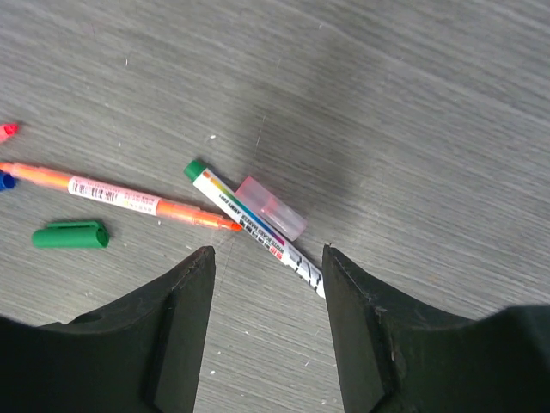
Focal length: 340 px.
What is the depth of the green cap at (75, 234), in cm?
19.0
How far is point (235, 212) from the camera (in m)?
0.17
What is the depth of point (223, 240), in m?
0.19
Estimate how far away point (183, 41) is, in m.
0.15
